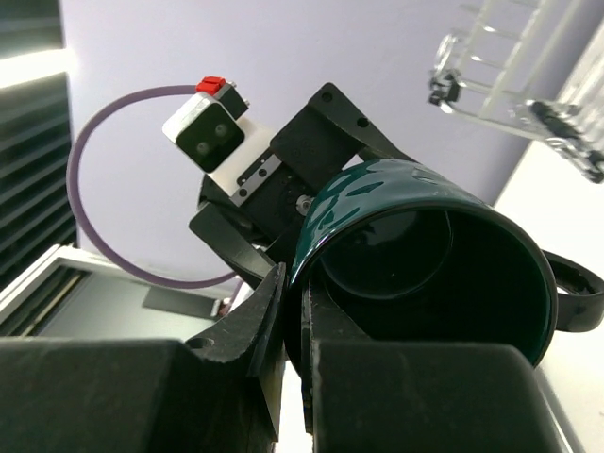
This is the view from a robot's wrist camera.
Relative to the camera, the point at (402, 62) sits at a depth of 25 inches.
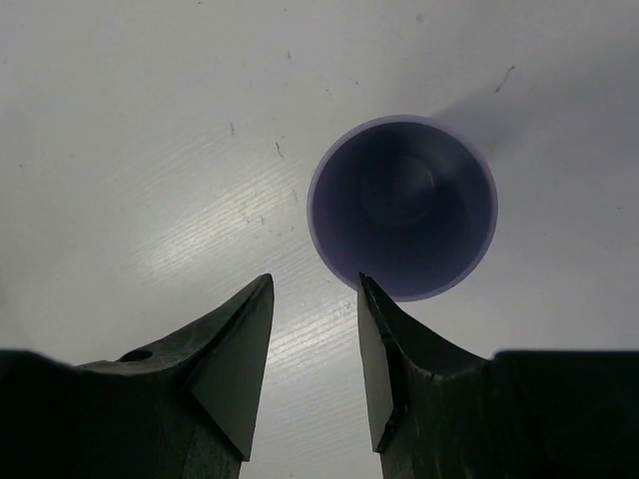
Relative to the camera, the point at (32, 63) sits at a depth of 11 inches.
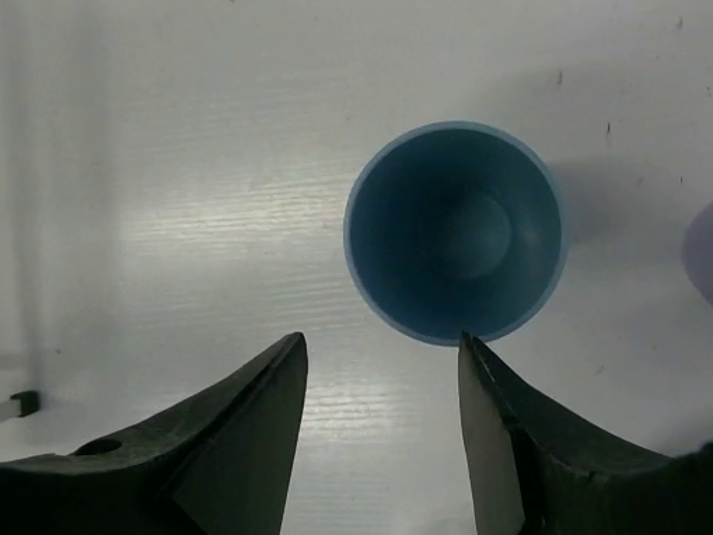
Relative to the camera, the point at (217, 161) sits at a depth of 13 inches.
